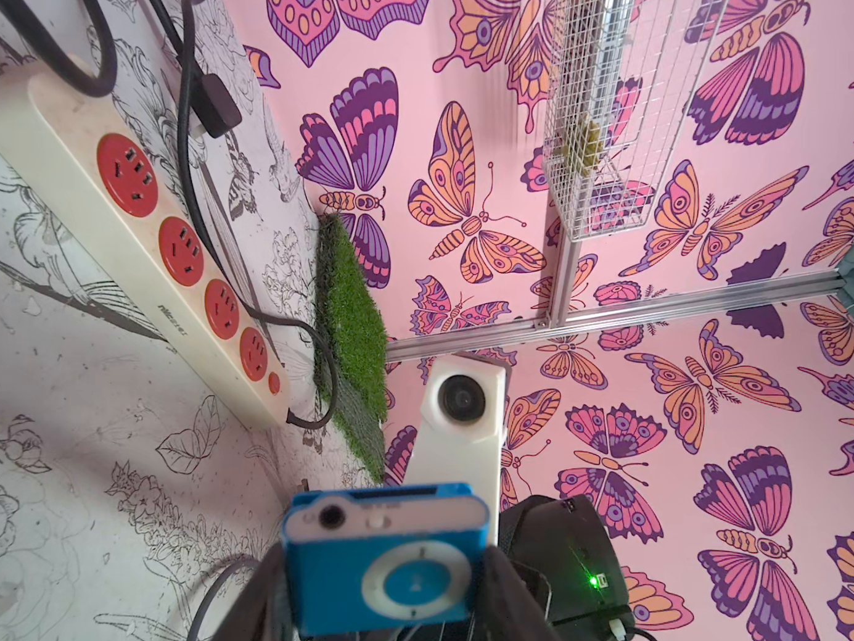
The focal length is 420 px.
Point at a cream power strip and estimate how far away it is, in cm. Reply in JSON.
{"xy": [58, 133], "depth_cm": 16.9}
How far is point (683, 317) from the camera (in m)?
0.878
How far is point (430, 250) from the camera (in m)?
0.746
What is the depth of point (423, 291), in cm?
83.1
